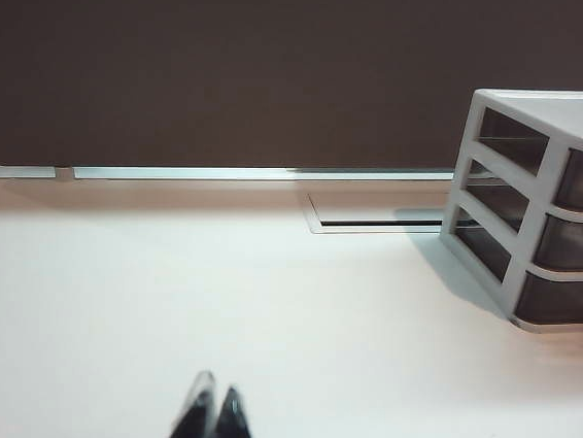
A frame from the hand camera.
How far should you strafe to line up with the drawer seen at x=522, y=205?
[1] 22.0 cm to the right
[2] 22.0 cm to the left
-> [1]
How far must the end effector move forward until its tips are level with the drawer seen at x=522, y=205?
[1] 121.2 cm
[2] 28.1 cm
[3] 58.4 cm
[4] 13.5 cm
-> [2]
